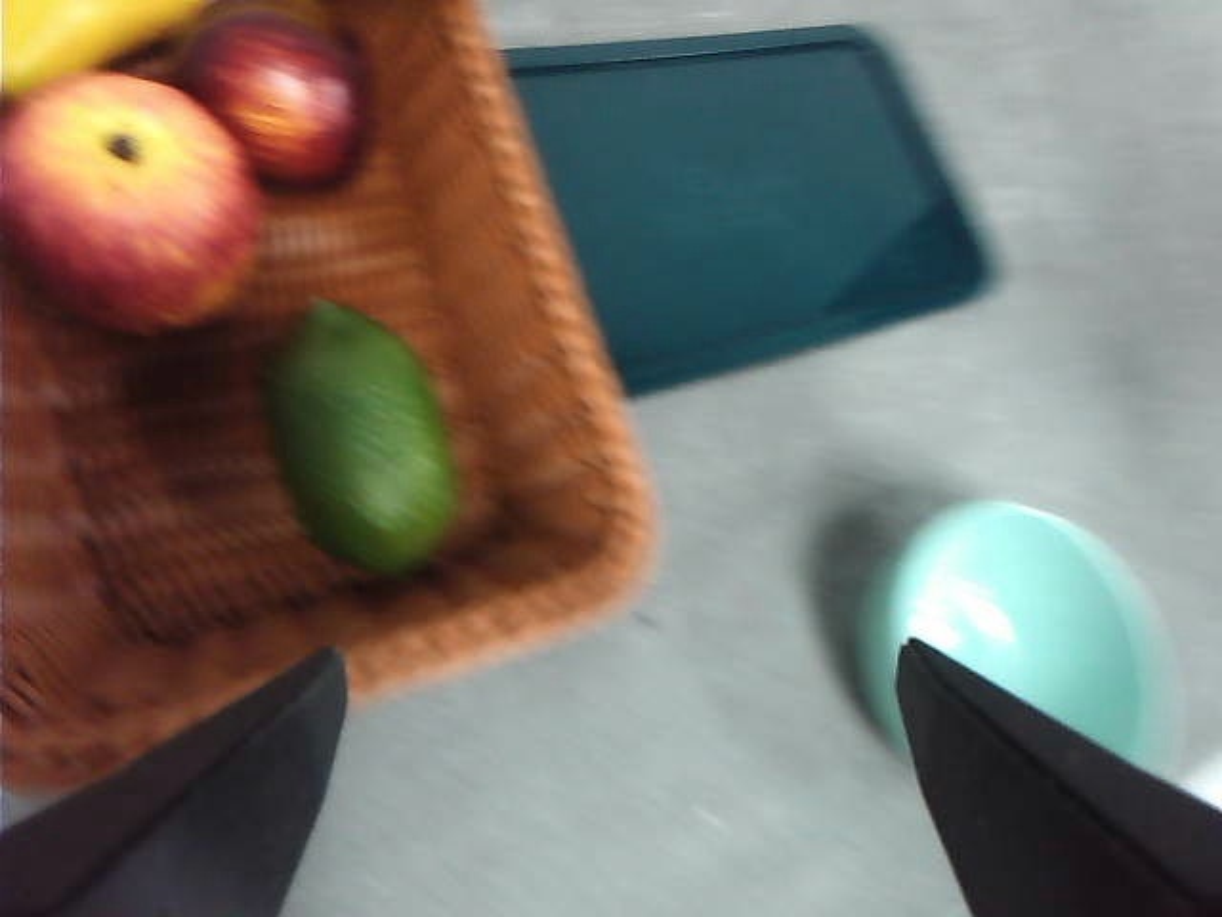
> If the dark green oval avocado were pushed a little toward the right edge of the frame, would it get farther from the centre?
no
> Calling sorted(objects, key=lambda o: o.y) on pixel coordinates with y pointing down, which is last, the yellow banana or the red-and-yellow apple @ 125,199?
the red-and-yellow apple
> To guard the smaller dark red apple @ 279,92 against a sideways collision with the yellow banana, on which side of the smaller dark red apple @ 279,92 should a bumper go, right or left?
left
> If an object at the centre and the smaller dark red apple @ 279,92 were listed from left to right, would the smaller dark red apple @ 279,92 be listed before or after the centre object?
before
> Which way should the dark green oval avocado be pushed to move it toward the nearest side edge of the photo, right or left?
left
